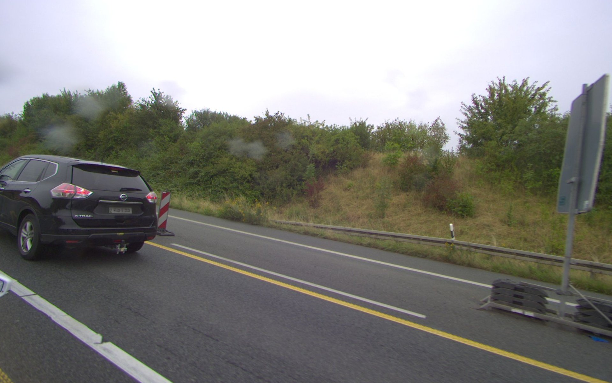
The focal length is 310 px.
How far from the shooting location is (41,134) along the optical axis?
48.6m

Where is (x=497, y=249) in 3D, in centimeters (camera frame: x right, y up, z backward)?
(638, -158, -1058)

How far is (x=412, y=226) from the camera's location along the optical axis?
52.4 ft

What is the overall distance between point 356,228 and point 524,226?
7.73 m

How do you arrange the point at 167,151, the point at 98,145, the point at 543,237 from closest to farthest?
1. the point at 543,237
2. the point at 167,151
3. the point at 98,145

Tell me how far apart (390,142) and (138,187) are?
22630 mm

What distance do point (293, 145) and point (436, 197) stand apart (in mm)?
11215

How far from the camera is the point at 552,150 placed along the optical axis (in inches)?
667

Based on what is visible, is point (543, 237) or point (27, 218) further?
point (543, 237)

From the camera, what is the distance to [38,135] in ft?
164

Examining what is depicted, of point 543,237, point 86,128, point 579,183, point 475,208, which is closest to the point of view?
point 579,183

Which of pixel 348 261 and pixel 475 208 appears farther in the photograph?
pixel 475 208

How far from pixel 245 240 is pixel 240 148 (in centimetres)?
1420

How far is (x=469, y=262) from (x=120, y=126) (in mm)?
36511

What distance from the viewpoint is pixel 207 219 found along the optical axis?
14.7 metres

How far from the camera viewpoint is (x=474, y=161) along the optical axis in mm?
19470

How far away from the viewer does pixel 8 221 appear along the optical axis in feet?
17.4

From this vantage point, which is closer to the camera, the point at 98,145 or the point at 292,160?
the point at 292,160

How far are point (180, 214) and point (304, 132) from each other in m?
11.7

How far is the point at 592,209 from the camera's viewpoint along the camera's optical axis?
15.2 feet

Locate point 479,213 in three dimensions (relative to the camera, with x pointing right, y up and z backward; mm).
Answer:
(8641, -645, -15746)

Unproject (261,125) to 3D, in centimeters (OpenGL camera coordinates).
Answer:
(-354, 553, -2439)

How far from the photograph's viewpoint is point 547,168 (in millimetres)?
18641
